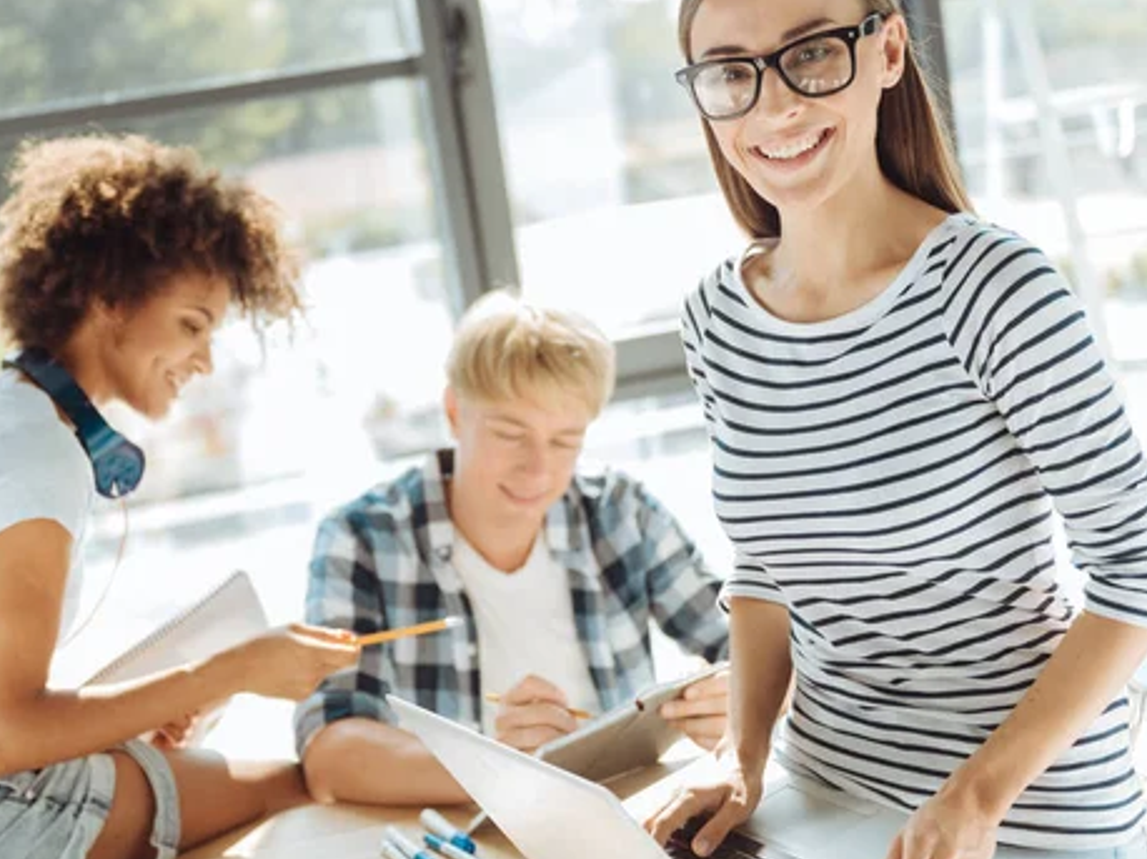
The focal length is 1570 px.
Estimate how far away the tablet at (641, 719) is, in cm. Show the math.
Edge pixels: (541, 760), (722, 668)
Actual size parallel to the image plane ≈ 22.7 cm
Apparent size = √((722 - 541)² + (760 - 668)²) = 203 px
Distance = focal length · actual size / apparent size = 1570 · 22.7 / 203 = 175.6 cm
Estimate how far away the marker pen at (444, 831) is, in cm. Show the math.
Edge pixels: (419, 813), (476, 851)
Actual size parallel to the image plane ≈ 7.3 cm
Apparent size = √((476 - 419)² + (851 - 813)²) = 69 px
Distance = focal length · actual size / apparent size = 1570 · 7.3 / 69 = 166.1 cm
